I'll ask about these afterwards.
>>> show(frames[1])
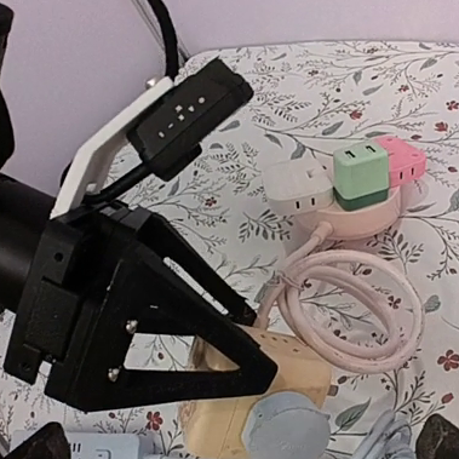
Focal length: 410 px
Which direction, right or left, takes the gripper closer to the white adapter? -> right
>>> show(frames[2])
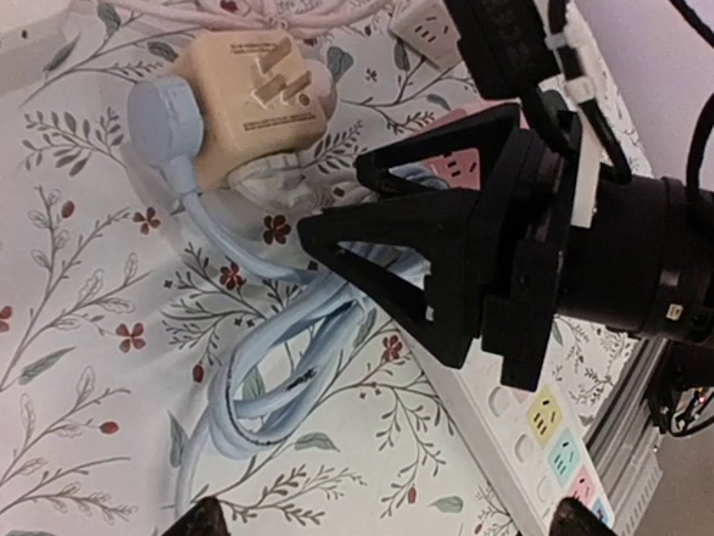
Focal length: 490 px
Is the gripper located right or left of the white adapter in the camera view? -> right
